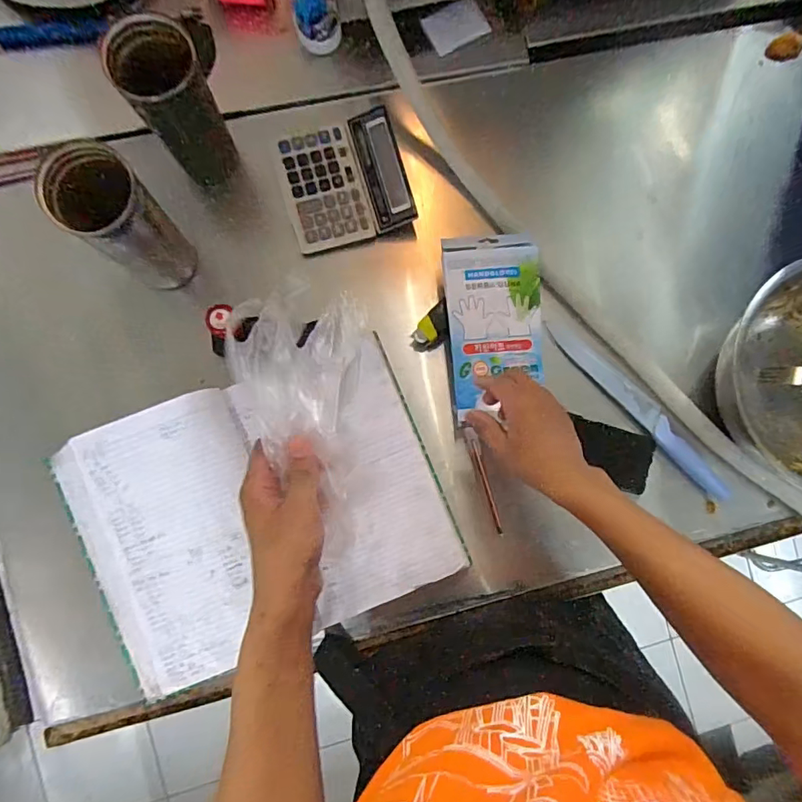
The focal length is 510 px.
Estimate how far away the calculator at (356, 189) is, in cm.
62.0
